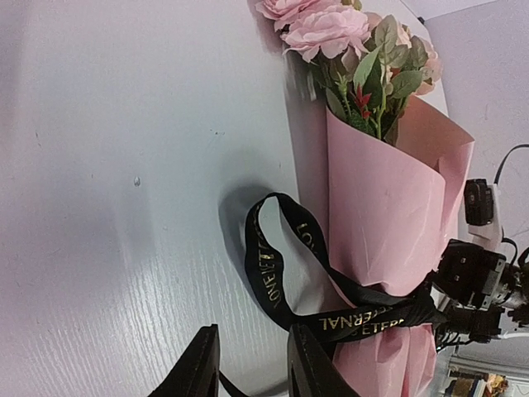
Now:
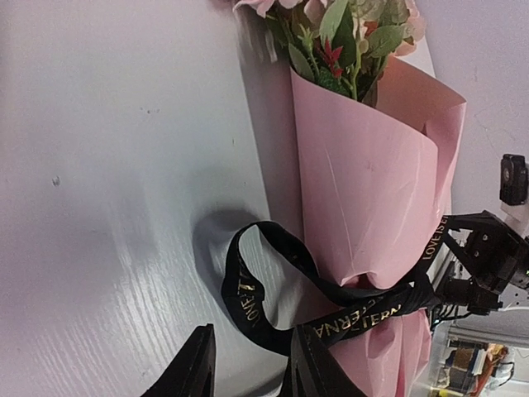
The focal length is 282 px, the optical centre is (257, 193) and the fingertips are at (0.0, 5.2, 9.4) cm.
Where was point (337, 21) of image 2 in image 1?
[368, 70]
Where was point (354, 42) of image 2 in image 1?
[381, 87]
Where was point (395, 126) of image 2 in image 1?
[410, 162]
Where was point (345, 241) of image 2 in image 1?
[364, 254]
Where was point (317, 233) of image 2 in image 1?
[340, 245]
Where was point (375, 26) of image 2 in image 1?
[399, 70]
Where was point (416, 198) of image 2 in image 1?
[425, 223]
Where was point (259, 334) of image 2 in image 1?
[280, 317]
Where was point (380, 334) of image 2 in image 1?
[389, 343]
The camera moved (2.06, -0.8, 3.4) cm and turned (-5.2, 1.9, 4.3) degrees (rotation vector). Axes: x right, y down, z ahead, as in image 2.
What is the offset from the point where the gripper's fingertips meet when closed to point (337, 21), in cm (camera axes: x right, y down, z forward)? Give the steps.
Match in image 1: (368, 70)
Lens distortion: too large to triangulate
Estimated depth: about 15.7 cm
Right of the camera: about 5.3 cm
Down from the camera: about -11.3 cm
Offset = (right, down, depth) - fingertips = (5.3, -11.3, 15.7) - (0.0, 5.2, 9.4) = (5.3, -16.5, 6.3) cm
Would the fingertips close on that exact spot? no
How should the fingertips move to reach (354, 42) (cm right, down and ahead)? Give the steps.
Match in image 1: (381, 87)
Lens distortion: too large to triangulate
Estimated depth: about 16.8 cm
Right of the camera: about 6.7 cm
Down from the camera: about -10.4 cm
Offset = (right, down, depth) - fingertips = (6.7, -10.4, 16.8) - (0.0, 5.2, 9.4) = (6.7, -15.6, 7.4) cm
Would the fingertips close on that exact spot? no
